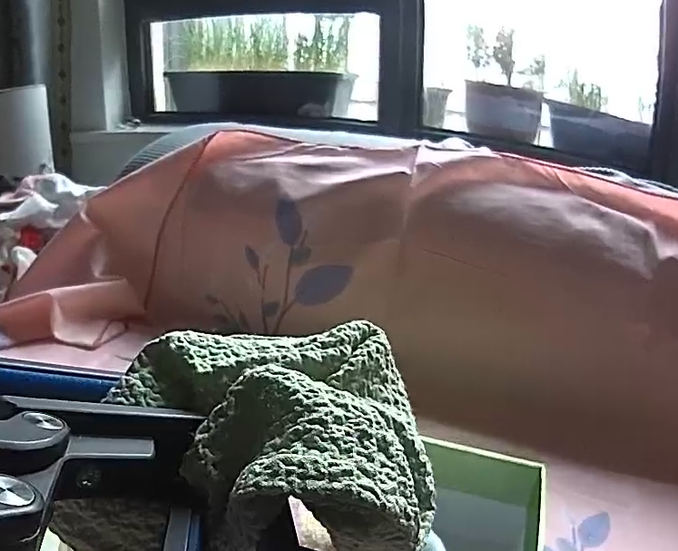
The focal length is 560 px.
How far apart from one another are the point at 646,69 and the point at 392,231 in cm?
88.2

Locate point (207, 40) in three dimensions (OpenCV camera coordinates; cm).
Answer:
(-29.9, -59.6, 128.6)

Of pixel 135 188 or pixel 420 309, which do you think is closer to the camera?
pixel 420 309

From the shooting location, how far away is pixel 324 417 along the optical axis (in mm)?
106

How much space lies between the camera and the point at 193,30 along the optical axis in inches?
50.48

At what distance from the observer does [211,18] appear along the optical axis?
4.108ft

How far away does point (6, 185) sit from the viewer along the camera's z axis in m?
0.660

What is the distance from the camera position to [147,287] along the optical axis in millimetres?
626

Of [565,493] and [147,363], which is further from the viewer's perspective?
[565,493]

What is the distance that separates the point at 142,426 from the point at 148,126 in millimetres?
1319

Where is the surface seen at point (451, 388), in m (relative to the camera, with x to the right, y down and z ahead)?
(0.107, 0.102, 0.511)

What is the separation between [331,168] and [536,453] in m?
0.344

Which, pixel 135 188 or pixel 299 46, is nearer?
pixel 135 188

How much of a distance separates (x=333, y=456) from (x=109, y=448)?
0.135 feet

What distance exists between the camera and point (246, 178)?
0.594m

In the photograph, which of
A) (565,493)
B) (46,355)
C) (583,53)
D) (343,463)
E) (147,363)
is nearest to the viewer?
(343,463)

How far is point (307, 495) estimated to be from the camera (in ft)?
0.310

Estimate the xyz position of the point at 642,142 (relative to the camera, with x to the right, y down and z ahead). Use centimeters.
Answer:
(65.5, -30.1, 105.1)

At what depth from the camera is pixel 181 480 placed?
0.349 ft

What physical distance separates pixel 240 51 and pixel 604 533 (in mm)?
1253

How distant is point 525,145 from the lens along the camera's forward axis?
3.943ft

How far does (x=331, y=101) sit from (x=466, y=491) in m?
1.068

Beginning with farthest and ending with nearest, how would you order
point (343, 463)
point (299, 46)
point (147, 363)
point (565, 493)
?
point (299, 46), point (565, 493), point (147, 363), point (343, 463)
